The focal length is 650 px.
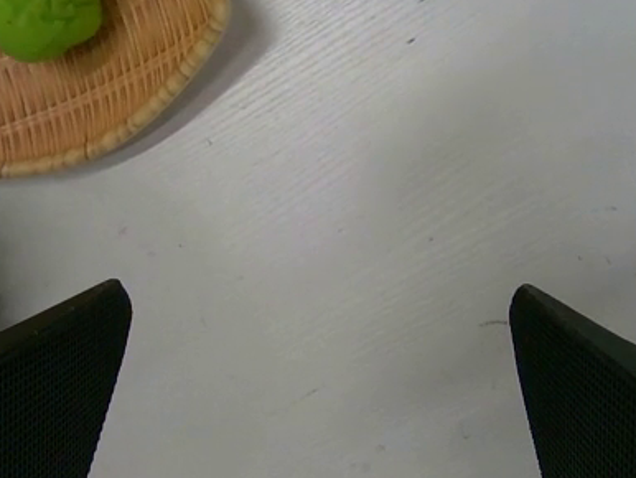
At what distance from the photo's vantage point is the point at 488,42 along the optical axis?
33.1 centimetres

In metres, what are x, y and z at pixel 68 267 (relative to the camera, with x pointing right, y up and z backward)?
(-0.154, -0.018, -0.406)

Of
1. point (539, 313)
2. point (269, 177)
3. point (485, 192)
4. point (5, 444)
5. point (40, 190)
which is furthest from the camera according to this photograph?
point (40, 190)

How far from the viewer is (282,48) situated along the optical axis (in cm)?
35.4

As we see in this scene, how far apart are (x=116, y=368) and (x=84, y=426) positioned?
0.020 m

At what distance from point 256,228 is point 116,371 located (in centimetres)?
23.0

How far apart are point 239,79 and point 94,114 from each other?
3.33 inches

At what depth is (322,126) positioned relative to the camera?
0.357m

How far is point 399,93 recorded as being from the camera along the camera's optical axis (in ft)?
1.132

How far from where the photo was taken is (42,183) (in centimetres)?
39.9

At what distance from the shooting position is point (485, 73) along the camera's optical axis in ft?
1.096

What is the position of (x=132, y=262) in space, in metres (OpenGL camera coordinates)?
(-0.112, -0.014, -0.396)

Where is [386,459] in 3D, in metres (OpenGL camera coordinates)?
(0.041, -0.131, -0.385)

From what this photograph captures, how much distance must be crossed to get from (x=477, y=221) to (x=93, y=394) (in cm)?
25.5

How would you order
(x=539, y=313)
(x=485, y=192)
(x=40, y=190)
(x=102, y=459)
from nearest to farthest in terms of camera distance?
1. (x=539, y=313)
2. (x=485, y=192)
3. (x=40, y=190)
4. (x=102, y=459)

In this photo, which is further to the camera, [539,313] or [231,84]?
[231,84]

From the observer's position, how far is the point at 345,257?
367mm

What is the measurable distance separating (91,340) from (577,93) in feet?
0.923

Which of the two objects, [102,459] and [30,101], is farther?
[102,459]

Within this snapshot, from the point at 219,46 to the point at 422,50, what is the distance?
0.113 meters

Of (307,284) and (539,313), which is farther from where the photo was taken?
(307,284)

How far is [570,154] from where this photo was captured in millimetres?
332

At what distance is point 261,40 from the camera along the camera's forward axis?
0.355 meters
